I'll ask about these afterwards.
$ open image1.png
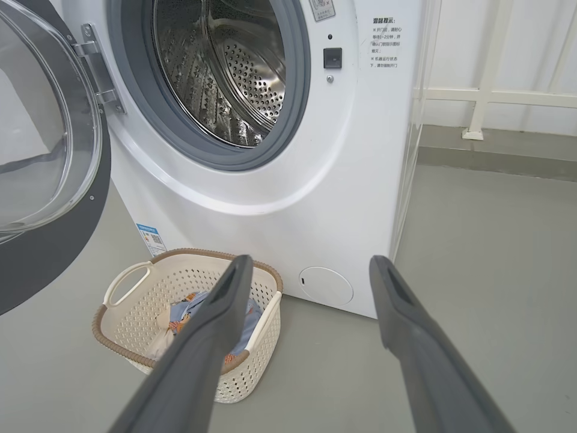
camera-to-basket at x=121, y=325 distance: 515 mm
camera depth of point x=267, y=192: 494 mm
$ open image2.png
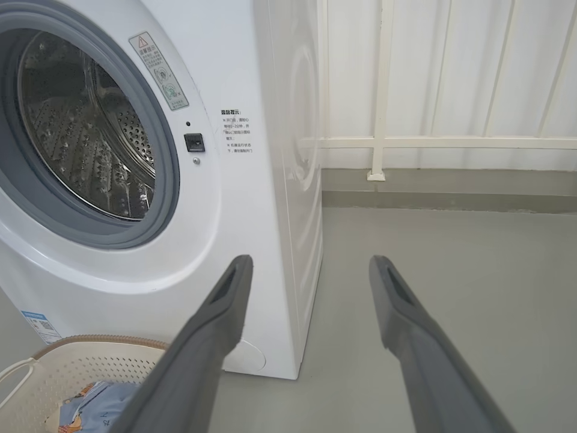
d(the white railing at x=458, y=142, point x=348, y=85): 433 mm
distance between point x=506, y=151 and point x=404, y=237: 589 mm
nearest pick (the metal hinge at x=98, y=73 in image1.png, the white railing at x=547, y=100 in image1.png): the metal hinge
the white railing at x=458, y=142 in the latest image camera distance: 1014 mm
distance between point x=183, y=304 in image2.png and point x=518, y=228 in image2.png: 979 mm
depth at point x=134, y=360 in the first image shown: 412 mm
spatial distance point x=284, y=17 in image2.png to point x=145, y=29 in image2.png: 151 mm
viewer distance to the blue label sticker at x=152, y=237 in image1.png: 706 mm
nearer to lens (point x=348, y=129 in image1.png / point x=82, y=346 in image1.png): point x=348, y=129 in image1.png
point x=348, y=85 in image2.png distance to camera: 1036 mm
